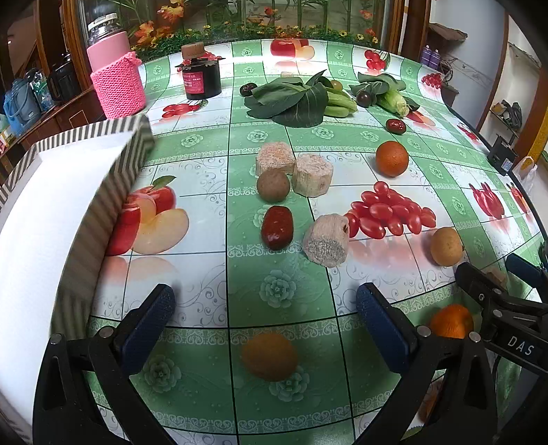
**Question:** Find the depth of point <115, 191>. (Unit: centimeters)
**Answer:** 13.2 centimeters.

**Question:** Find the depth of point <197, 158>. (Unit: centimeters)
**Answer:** 17.9 centimeters.

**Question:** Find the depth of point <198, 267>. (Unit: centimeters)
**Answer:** 11.9 centimeters.

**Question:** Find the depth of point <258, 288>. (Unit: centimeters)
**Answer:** 11.4 centimeters.

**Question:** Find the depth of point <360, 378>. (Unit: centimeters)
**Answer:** 8.4 centimeters.

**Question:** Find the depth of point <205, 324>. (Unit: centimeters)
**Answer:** 10.0 centimeters.

